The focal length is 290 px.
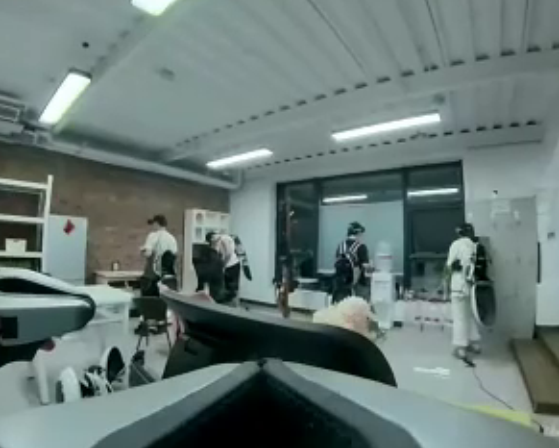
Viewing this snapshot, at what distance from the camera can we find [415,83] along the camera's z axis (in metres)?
2.582

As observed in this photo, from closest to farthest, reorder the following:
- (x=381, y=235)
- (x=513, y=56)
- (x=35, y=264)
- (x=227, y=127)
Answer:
(x=513, y=56), (x=35, y=264), (x=227, y=127), (x=381, y=235)

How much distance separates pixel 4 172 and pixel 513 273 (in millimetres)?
6904

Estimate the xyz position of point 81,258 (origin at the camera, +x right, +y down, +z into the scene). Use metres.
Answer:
(-2.671, 0.475, 3.444)

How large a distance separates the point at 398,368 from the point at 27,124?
5293 millimetres

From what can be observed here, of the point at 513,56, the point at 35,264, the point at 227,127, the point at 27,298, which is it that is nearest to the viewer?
the point at 27,298

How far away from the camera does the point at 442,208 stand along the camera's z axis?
4344 mm

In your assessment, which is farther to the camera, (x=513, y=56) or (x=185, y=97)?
(x=185, y=97)

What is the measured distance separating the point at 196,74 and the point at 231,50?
551mm

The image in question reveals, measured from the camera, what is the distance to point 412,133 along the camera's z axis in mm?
4117

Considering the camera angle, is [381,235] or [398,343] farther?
[381,235]

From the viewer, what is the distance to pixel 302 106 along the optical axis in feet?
10.979

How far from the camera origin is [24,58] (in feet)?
6.543

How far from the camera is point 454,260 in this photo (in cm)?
294.3

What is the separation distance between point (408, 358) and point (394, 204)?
2.584 m

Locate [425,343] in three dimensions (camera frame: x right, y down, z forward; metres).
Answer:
(1.891, 1.528, 3.421)

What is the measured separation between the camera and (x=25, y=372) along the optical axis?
1913 millimetres

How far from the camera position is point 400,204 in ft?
15.464

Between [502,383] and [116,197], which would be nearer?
[502,383]

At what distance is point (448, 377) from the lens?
8.138 ft

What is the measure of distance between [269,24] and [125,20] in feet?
3.741

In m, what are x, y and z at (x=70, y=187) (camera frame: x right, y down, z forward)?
(-3.189, -0.560, 3.817)

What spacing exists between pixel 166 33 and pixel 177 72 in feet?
1.980
